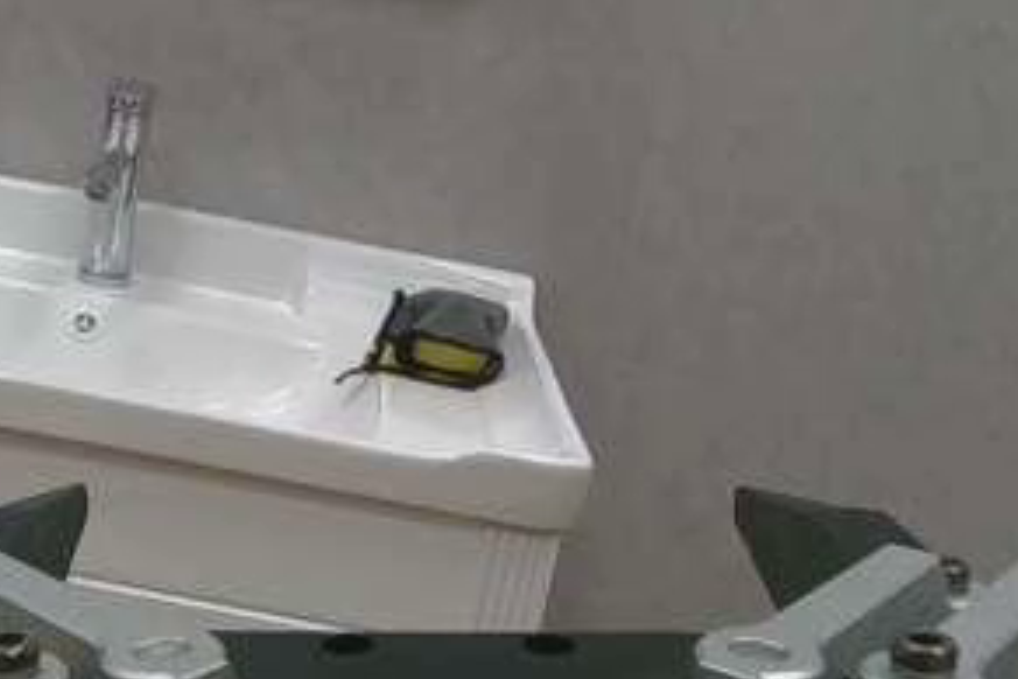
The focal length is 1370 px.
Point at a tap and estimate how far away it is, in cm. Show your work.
Location: (110, 187)
Edges: (100, 286), (128, 78)
Span in pixels = √((128 − 100)² + (286 − 78)²) = 210 px
Physical span ≈ 19.7 cm
Depth = focal length × physical span ÷ span in pixels = 1370 × 19.7 ÷ 210 = 128.5 cm
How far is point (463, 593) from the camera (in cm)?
90.0
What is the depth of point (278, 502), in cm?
89.8
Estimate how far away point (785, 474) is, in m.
1.364
